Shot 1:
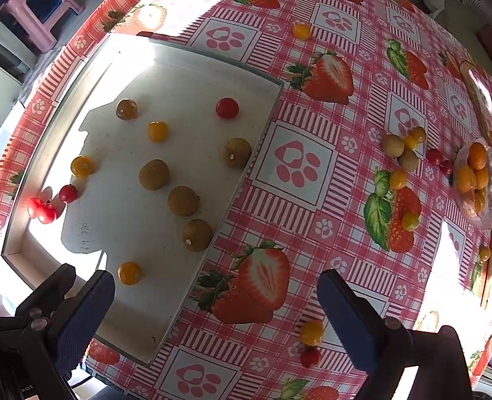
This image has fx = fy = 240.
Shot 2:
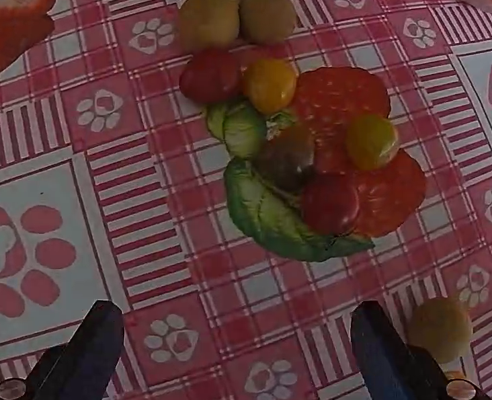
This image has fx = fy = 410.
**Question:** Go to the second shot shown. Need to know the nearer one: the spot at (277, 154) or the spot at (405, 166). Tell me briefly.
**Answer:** The spot at (277, 154) is the nearer one.

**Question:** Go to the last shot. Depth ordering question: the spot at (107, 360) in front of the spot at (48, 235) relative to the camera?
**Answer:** yes

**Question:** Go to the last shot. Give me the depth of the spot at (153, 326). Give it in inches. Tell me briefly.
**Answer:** 5.7 in or so.

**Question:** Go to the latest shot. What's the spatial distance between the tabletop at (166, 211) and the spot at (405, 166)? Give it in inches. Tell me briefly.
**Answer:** Close to 4.0 in.

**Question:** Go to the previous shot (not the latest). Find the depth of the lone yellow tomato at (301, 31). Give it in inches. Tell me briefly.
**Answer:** Around 9.5 in.

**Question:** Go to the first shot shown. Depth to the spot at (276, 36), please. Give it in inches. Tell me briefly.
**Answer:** About 9.9 in.

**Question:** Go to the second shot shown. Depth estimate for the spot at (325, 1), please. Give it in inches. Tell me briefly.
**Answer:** It's roughly 7.2 in from the lens.

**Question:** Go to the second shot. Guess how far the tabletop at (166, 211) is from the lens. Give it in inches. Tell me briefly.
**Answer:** That's 6.1 in.

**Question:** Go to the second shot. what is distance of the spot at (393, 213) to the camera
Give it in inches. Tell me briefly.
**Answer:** Close to 6.5 in.

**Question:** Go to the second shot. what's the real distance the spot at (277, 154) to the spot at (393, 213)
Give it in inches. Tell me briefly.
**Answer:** It's about 2.3 in.

